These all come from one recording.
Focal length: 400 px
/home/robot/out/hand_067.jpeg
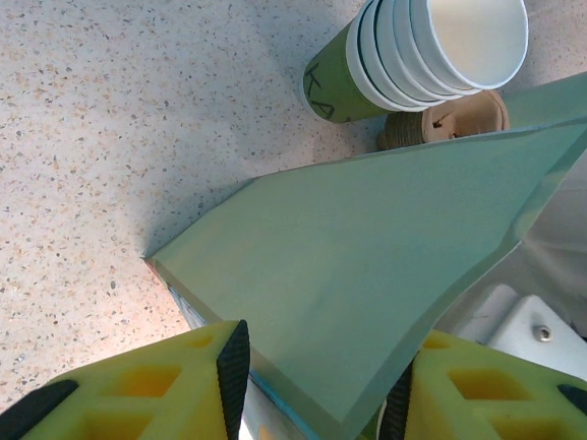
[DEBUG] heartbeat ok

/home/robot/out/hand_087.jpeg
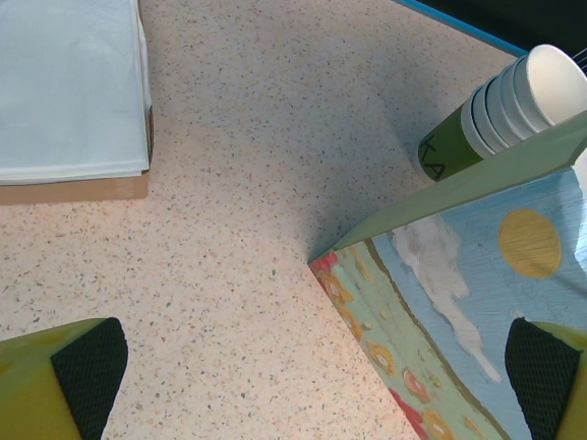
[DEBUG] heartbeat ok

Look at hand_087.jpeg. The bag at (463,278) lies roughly 142 millimetres from the fingertips.
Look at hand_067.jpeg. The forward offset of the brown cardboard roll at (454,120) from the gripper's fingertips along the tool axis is 302 millimetres.
